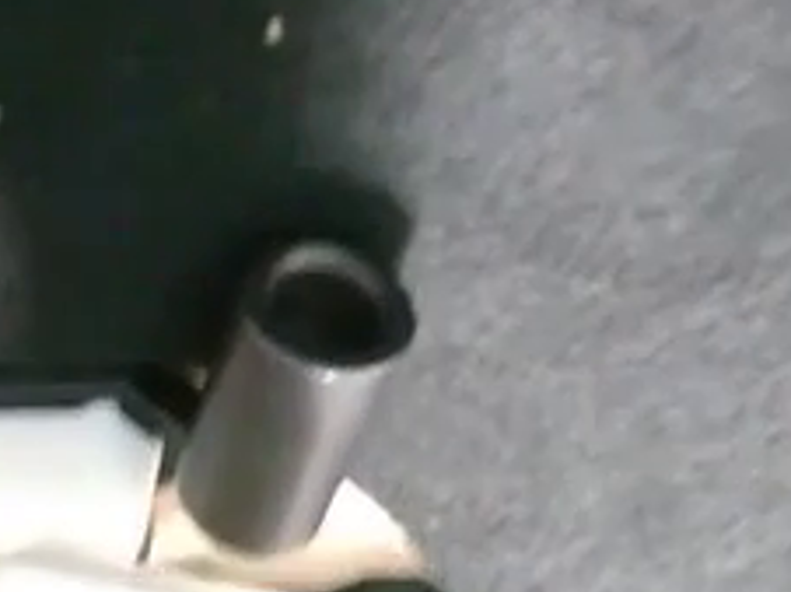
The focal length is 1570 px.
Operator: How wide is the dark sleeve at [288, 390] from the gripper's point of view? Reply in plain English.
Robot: Somewhere near 16 mm.
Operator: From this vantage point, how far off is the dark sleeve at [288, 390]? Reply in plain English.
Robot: I'd say 155 mm.
